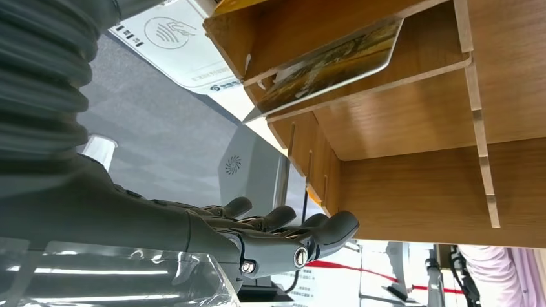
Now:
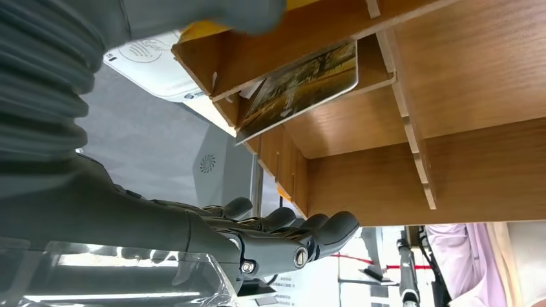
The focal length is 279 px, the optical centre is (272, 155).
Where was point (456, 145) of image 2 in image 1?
[527, 153]
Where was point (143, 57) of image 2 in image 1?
[169, 43]
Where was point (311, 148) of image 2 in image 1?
[347, 148]
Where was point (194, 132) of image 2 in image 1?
[221, 134]
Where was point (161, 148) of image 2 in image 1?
[189, 148]
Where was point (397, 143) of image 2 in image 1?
[448, 148]
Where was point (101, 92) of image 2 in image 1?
[137, 90]
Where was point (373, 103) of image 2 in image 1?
[425, 99]
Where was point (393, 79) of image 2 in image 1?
[467, 61]
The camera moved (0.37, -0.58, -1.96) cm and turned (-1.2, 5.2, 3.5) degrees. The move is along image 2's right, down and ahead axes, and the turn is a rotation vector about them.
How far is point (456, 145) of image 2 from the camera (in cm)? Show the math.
Same point in image 1: (527, 153)
Lens distortion: small
With the camera's turn undone = (527, 153) rotated by (1.2, -5.2, -3.5) degrees = (483, 134)
Parallax in x = 483 - 456 = 27 px
Pixels from centre = 483 - 272 = 211 px
Depth = (focal length * move right - pixels from centre * move ahead) / parallax = (279 * 0.37 - 211 * (-1.96)) / 27 = (103.23 - (-413.56)) / 27 = 516.79 / 27 = 19.1 cm
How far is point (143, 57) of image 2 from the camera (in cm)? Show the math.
Same point in image 1: (169, 43)
Lens distortion: small
With the camera's turn undone = (169, 43) rotated by (1.2, -5.2, -3.5) degrees = (131, 39)
Parallax in y = 39 - 57 = -18 px
Pixels from centre = 39 - 155 = -116 px
Depth = (focal length * move down - pixels from centre * move ahead) / parallax = (279 * (-0.58) - (-116) * (-1.96)) / (-18) = (-161.82 - 227.36) / (-18) = -389.18 / (-18) = 21.6 cm
